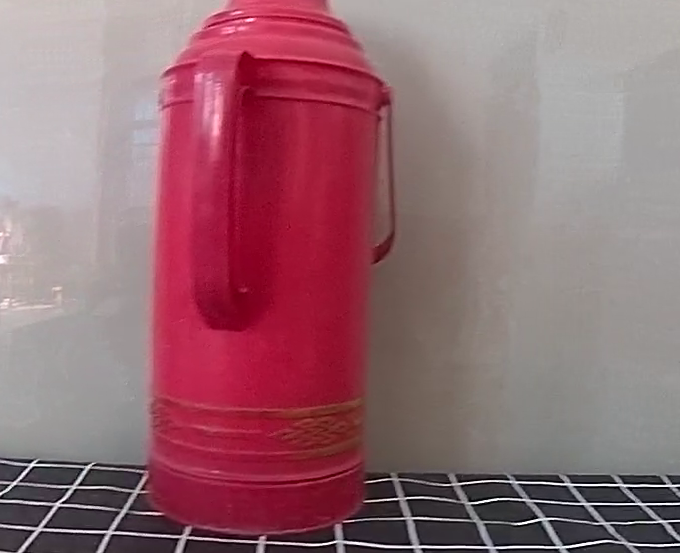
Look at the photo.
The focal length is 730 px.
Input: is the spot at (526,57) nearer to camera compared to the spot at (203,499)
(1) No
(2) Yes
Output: (1) No
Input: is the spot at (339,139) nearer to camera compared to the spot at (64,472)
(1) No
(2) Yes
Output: (2) Yes
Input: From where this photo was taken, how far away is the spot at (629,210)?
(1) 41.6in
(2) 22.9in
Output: (2) 22.9in
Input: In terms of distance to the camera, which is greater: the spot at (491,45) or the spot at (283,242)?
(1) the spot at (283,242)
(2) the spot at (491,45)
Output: (2) the spot at (491,45)
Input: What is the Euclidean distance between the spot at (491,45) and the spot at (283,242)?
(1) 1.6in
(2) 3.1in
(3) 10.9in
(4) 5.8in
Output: (3) 10.9in
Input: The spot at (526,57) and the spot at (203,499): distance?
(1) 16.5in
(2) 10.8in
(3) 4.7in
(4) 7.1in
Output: (1) 16.5in
